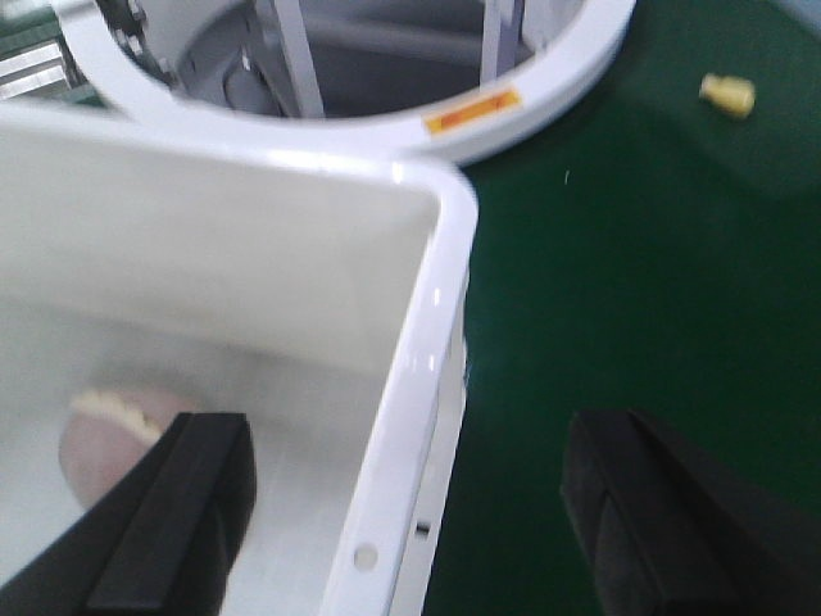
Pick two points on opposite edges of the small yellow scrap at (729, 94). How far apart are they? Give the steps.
Physical span ≈ 5.0 cm
Endpoints: (701, 85), (754, 103)
Span in pixels = √((754 - 701)² + (103 - 85)²) = 56 px
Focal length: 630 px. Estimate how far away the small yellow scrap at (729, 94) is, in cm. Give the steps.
Depth = focal length · physical span / span in pixels = 630 · 5.0 / 56 = 56.2 cm
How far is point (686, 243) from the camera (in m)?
0.508
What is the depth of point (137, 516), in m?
0.083
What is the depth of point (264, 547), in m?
0.381
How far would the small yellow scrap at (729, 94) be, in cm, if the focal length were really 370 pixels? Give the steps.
Depth = focal length · physical span / span in pixels = 370 · 5.0 / 56 = 33.0 cm
